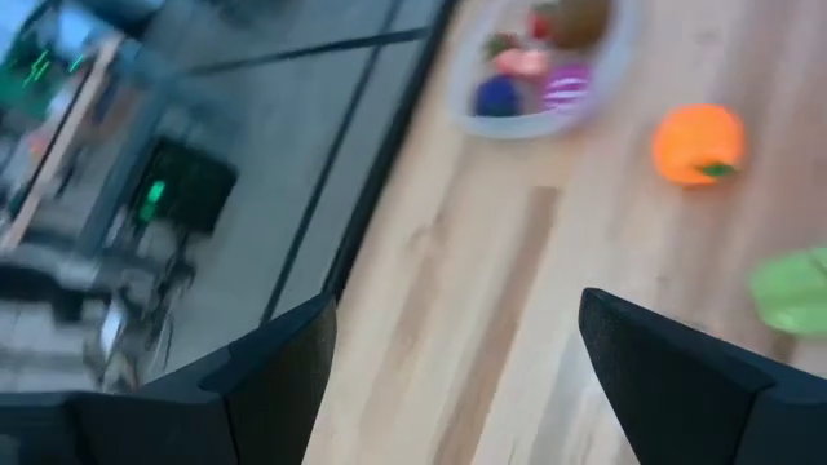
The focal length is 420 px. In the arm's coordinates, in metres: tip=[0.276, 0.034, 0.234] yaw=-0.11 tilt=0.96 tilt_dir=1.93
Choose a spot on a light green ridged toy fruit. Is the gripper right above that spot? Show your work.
Light green ridged toy fruit: at (788, 282)
Going straight down, the gripper lands at: (626, 397)
Offset right in the image ≈ 0.105 m
Offset up in the image ≈ 0.052 m
Image right, in the arm's axes = (cos(yaw), sin(yaw)) = (cos(-0.11), sin(-0.11)) = (0.994, -0.110)
Image up, in the arm's axes = (-sin(yaw), cos(yaw)) = (0.110, 0.994)
Move = offset right × image right + offset up × image up = 0.105 × (0.994, -0.110) + 0.052 × (0.110, 0.994) = (0.110, 0.040) m
Target = tip + move = (0.276, 0.034) + (0.110, 0.040) = (0.386, 0.074) m
Distance to move = √(0.110² + 0.040²) = 0.117 m
Lined up (within 0.02 m)? 0.117 ≥ 0.02, so no
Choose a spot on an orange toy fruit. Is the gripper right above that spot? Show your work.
Orange toy fruit: at (699, 136)
Going straight down, the gripper lands at: (626, 397)
Offset right in the image ≈ 0.090 m
Offset up in the image ≈ 0.155 m
Image right, in the arm's axes = (cos(yaw), sin(yaw)) = (cos(-0.11), sin(-0.11)) = (0.994, -0.110)
Image up, in the arm's axes = (-sin(yaw), cos(yaw)) = (0.110, 0.994)
Move = offset right × image right + offset up × image up = 0.090 × (0.994, -0.110) + 0.155 × (0.110, 0.994) = (0.107, 0.144) m
Target = tip + move = (0.276, 0.034) + (0.107, 0.144) = (0.383, 0.178) m
Distance to move = √(0.107² + 0.144²) = 0.179 m
Lined up (within 0.02 m)? 0.179 ≥ 0.02, so no
